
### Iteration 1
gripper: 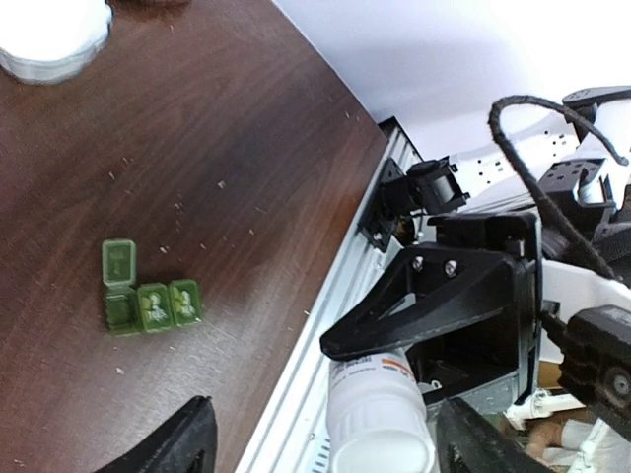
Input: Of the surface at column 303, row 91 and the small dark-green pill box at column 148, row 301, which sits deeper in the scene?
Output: the surface at column 303, row 91

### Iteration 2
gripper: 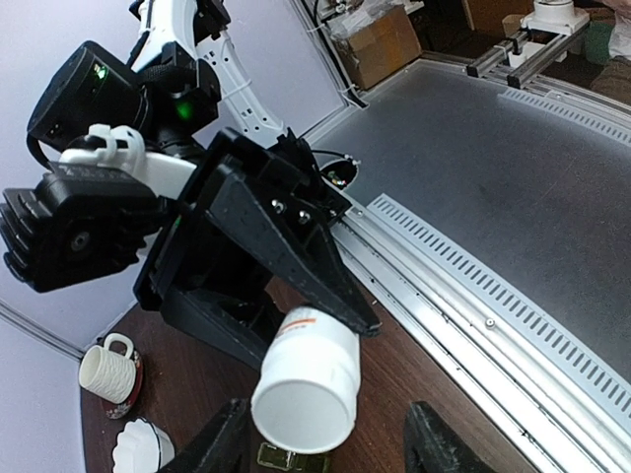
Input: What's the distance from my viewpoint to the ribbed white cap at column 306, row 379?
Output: 8.3 cm
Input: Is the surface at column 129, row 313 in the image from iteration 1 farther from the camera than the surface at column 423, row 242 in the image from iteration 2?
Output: no
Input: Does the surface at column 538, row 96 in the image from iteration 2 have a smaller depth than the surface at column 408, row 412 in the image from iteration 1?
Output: no
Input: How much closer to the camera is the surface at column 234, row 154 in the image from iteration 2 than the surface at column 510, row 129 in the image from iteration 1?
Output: 42.4 cm
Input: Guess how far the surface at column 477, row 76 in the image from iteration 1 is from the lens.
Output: 53.1 cm
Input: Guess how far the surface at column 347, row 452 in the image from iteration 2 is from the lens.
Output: 33.0 cm
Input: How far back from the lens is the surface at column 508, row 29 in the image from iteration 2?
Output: 187.3 cm
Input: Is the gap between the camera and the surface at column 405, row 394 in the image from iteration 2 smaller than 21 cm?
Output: no
